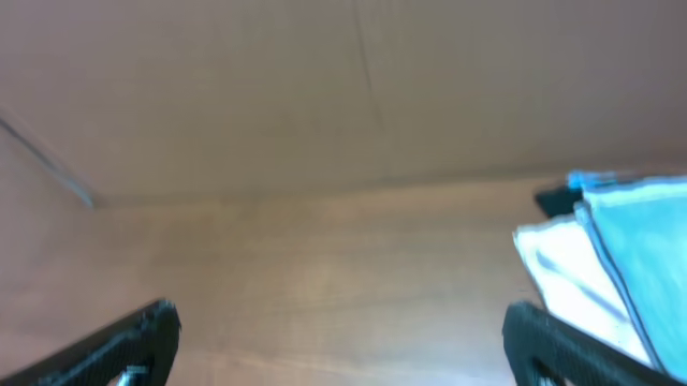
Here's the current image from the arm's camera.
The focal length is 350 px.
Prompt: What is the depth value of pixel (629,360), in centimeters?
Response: About 6.1 cm.

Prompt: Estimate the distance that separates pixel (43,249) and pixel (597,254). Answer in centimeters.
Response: About 122.9 cm.

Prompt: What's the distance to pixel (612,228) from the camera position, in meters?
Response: About 0.473 m.

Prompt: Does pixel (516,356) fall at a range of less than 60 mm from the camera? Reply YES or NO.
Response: NO.

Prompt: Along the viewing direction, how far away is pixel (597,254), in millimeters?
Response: About 493 mm.

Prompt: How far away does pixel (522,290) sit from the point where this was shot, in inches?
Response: About 20.3 in.

